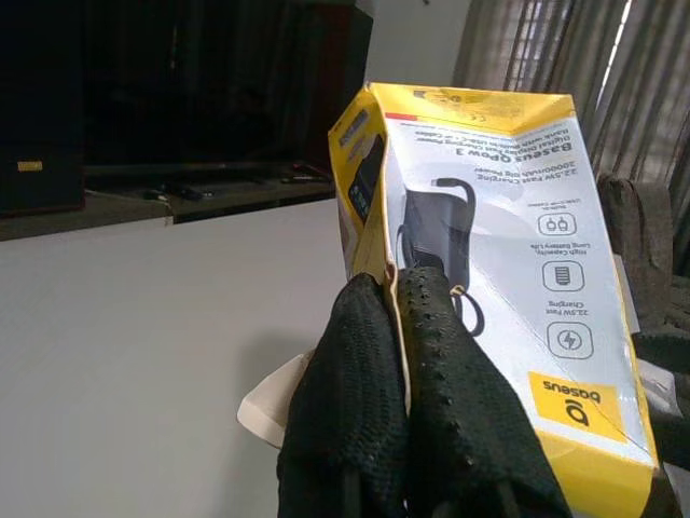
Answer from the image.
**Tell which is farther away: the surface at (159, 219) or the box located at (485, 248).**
The surface at (159, 219).

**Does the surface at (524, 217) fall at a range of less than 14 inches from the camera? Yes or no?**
Yes.

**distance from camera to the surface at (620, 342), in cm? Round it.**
~11 centimetres.

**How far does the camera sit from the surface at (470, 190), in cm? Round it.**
~15 centimetres.

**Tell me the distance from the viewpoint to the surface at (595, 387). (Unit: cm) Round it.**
~11 centimetres.

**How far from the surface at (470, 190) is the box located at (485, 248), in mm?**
~25 millimetres.

